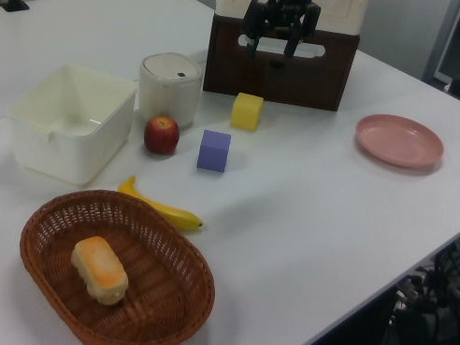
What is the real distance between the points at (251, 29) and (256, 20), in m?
0.02
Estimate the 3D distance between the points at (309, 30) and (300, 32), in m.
0.02
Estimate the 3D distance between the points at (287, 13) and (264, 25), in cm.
4.4
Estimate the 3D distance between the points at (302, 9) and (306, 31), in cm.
5.5
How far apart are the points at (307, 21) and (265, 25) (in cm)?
9.9
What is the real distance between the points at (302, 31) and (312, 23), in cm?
2.3
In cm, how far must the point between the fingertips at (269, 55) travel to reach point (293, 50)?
4.5
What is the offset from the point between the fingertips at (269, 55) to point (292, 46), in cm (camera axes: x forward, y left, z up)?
0.6, -4.3, 1.8
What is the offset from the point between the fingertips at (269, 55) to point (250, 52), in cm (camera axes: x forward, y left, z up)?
-3.4, 4.1, 0.1
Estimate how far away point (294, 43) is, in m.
1.05
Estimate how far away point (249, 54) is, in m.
1.02
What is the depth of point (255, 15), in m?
0.97
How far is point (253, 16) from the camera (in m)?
0.97
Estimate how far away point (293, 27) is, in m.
1.03
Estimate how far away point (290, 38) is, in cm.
106.0
